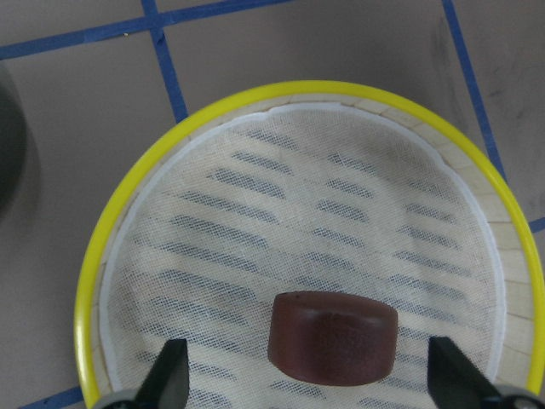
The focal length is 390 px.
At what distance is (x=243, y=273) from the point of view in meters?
0.20

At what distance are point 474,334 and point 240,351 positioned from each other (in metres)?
0.13

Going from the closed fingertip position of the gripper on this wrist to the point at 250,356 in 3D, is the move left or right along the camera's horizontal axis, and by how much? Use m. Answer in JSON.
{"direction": "left", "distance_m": 0.025}

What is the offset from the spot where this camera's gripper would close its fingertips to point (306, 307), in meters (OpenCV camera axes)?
(0.002, -0.011, 0.021)

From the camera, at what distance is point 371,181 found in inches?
8.64

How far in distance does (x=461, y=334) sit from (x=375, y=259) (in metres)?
0.07

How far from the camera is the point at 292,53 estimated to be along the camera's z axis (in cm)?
30.7

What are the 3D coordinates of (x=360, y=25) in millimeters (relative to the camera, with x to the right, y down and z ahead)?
(68, -144, 319)

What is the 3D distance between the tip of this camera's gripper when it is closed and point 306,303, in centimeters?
2.6

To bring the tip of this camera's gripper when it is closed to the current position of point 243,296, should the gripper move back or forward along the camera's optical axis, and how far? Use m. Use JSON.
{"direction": "forward", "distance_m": 0.044}

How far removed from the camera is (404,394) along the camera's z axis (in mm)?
217

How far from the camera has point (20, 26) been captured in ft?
0.90

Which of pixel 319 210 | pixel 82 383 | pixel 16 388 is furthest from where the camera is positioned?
pixel 16 388

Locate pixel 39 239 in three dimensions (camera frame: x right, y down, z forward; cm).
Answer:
(-16.1, 2.4, 26.8)

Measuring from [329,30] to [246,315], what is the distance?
0.763 ft

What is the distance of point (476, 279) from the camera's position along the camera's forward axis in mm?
225

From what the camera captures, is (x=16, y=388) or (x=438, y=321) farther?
(x=16, y=388)

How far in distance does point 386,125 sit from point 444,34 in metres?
0.18

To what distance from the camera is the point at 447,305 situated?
8.79 inches

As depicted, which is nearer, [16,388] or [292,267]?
[292,267]

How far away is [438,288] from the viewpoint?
0.732 ft

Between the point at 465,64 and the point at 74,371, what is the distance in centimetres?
38.4

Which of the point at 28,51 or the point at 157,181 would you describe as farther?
the point at 28,51

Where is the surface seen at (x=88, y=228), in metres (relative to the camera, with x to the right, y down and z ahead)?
(-0.131, 0.017, 0.274)

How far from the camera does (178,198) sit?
7.81 inches

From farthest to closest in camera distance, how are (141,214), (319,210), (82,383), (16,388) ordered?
(16,388) → (319,210) → (141,214) → (82,383)

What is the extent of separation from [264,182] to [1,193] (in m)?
0.19
